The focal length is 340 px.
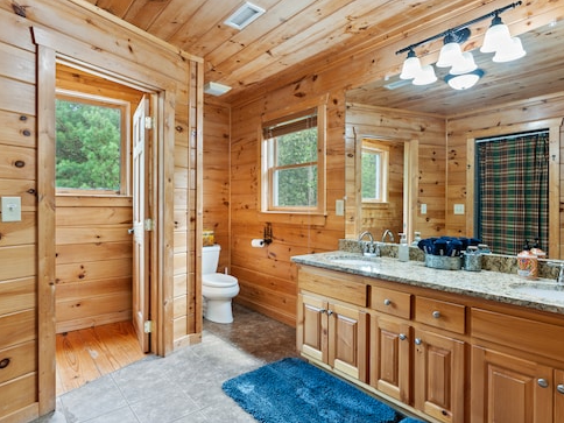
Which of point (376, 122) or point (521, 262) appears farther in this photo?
point (376, 122)

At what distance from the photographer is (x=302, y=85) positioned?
3143 millimetres

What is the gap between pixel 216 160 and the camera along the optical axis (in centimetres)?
402

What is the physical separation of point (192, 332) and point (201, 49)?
2.35 metres

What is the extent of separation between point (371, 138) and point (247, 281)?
217cm

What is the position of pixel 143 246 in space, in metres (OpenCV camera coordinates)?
(-1.10, 0.28, 2.65)

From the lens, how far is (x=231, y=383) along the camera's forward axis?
218cm

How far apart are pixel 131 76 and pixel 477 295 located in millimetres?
2482

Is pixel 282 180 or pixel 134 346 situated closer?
pixel 134 346

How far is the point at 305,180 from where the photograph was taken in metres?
3.26

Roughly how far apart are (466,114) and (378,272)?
112 centimetres

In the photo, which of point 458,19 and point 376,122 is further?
point 376,122

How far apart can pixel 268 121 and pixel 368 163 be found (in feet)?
4.50

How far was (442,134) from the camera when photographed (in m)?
2.19

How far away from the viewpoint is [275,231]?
3514 millimetres

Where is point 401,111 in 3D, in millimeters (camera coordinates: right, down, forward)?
(866, -729, 2438)

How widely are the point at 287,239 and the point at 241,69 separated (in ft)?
5.54

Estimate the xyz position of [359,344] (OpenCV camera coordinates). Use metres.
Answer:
(0.47, 0.81, 2.06)

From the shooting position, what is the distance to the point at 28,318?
180 centimetres

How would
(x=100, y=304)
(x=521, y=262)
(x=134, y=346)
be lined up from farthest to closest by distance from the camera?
(x=100, y=304) > (x=134, y=346) > (x=521, y=262)

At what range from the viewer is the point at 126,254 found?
341cm

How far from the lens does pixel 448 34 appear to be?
6.50 ft

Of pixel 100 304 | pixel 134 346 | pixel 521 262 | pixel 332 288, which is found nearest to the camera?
pixel 521 262
